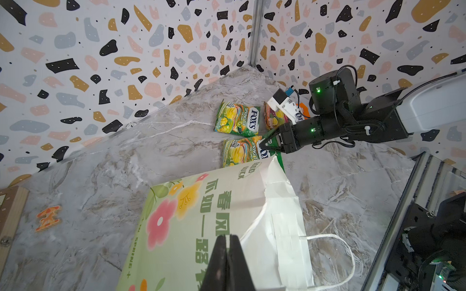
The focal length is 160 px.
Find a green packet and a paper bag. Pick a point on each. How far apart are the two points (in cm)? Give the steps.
Green packet: at (237, 120), depth ≈ 53.0 cm
Paper bag: at (183, 224), depth ≈ 18.9 cm
Gap across the image ≈ 19.2 cm
Depth gap = 53.0 - 18.9 = 34.1 cm
Straight-line distance = sqrt(gap across the image^2 + depth gap^2) = sqrt(19.2^2 + 34.1^2) = 39.1 cm
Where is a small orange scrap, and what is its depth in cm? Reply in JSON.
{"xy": [49, 221], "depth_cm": 37.5}
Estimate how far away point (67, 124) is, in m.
0.456
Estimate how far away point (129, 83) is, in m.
0.507
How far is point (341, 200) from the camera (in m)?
0.429
